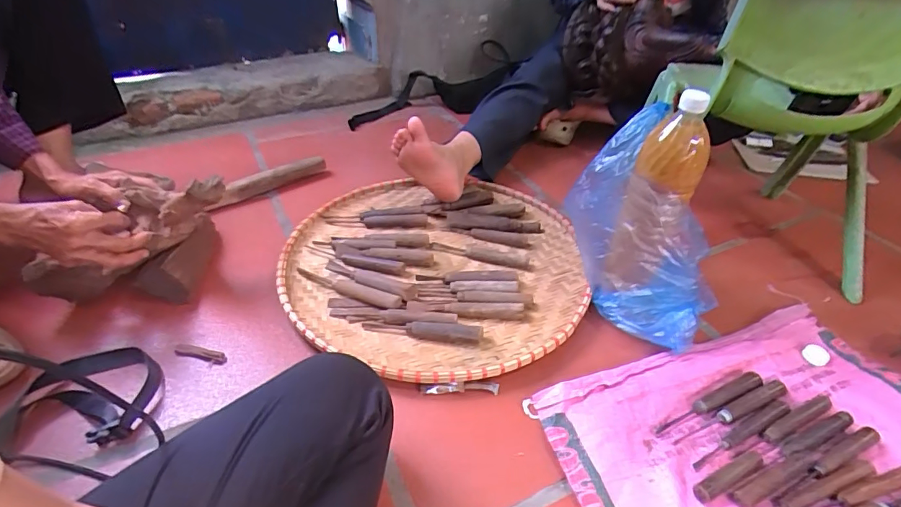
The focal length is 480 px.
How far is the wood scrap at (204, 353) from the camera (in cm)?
65.2
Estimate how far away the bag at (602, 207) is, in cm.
68.8
